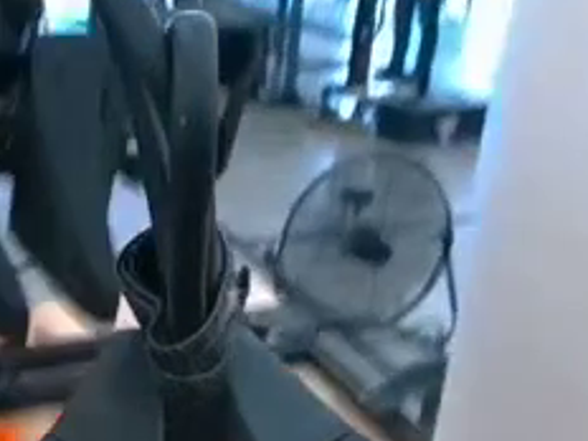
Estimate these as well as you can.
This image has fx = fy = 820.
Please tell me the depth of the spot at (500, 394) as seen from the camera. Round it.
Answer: about 28 centimeters
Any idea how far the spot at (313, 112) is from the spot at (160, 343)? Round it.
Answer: about 501 centimeters
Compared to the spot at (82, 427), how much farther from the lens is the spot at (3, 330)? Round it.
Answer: about 8 centimeters
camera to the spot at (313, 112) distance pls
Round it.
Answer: about 506 centimeters
